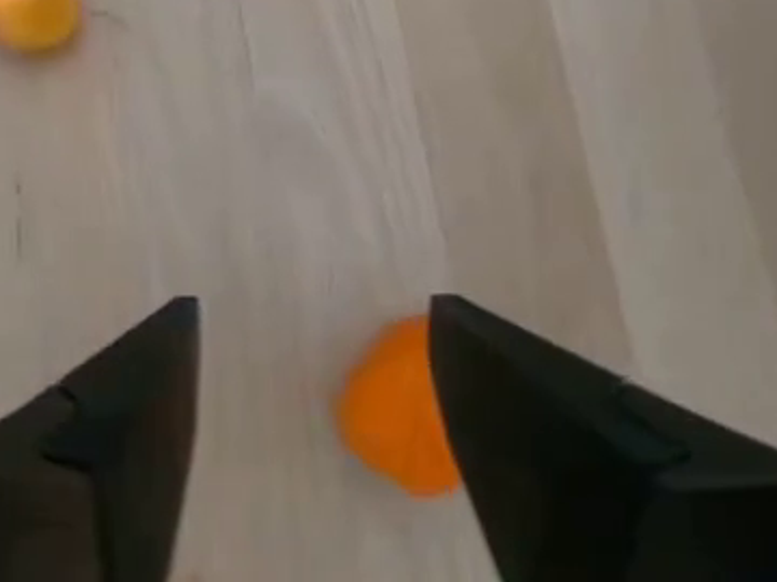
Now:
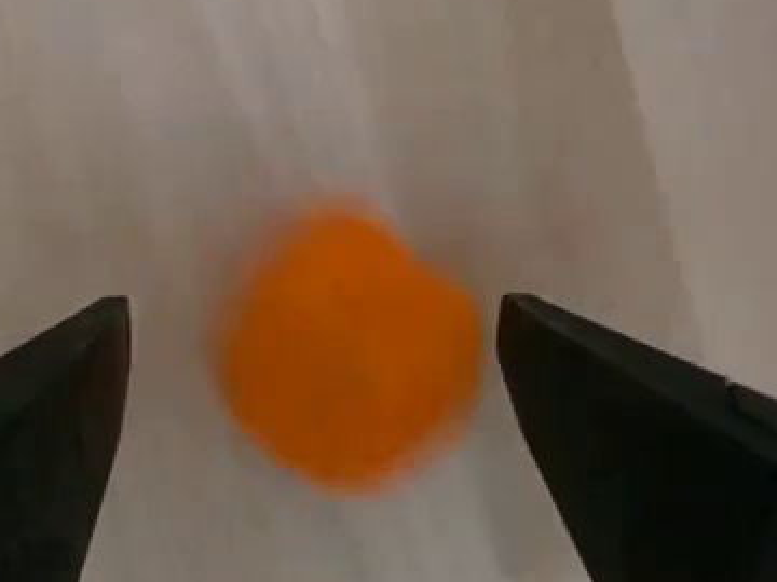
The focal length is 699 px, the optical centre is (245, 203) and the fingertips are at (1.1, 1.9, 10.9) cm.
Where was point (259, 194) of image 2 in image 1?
[369, 304]
